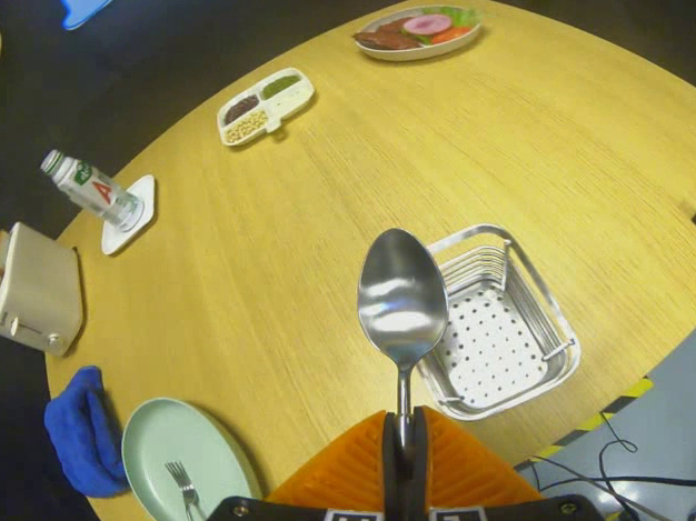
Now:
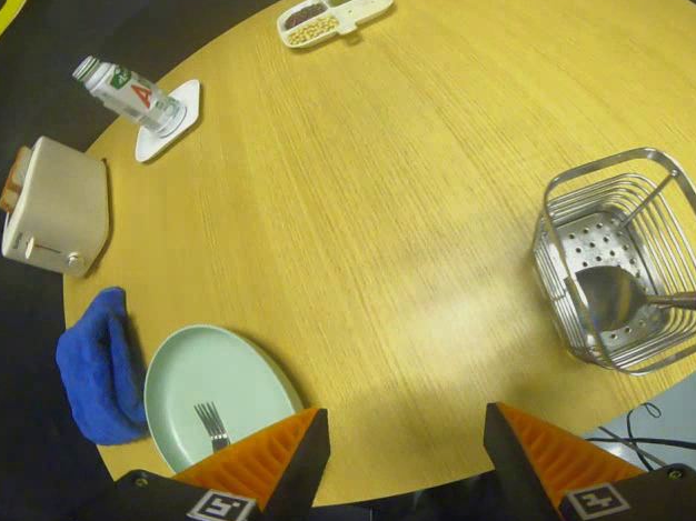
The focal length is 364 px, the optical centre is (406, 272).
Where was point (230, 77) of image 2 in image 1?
[179, 174]
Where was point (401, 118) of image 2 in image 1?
[315, 213]
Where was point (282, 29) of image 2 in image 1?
[222, 124]
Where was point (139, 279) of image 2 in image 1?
[111, 359]
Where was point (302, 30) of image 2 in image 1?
[238, 127]
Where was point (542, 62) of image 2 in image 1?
[435, 144]
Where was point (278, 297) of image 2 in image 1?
[224, 374]
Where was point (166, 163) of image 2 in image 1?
[128, 257]
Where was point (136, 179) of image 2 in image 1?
[103, 269]
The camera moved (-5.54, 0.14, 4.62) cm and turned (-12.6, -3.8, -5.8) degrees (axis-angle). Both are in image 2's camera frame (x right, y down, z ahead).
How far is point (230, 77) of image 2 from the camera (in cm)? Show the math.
Match in image 1: (179, 174)
Lens distortion: too large to triangulate
Depth ≈ 42.0 cm
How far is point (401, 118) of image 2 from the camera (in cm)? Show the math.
Match in image 1: (315, 213)
Lens distortion: too large to triangulate
Depth ≈ 30.4 cm
